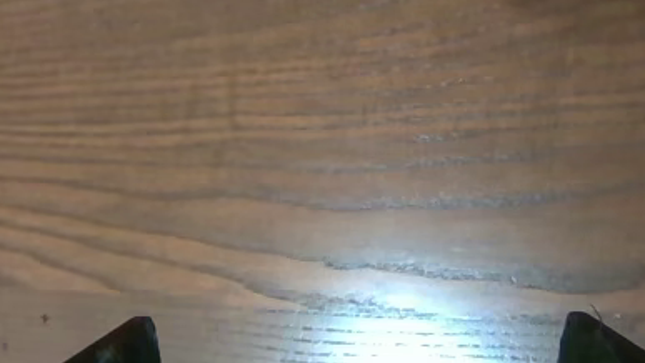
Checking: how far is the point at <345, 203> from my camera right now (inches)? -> Somewhere near 9.4 inches.
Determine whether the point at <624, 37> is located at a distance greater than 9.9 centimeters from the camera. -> Yes.
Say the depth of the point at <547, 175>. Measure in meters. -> Depth: 0.204 meters.
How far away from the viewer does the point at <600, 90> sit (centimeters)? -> It's about 19.3 centimeters away.
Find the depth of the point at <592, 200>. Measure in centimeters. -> 19.9 centimeters.
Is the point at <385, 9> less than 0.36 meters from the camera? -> Yes.
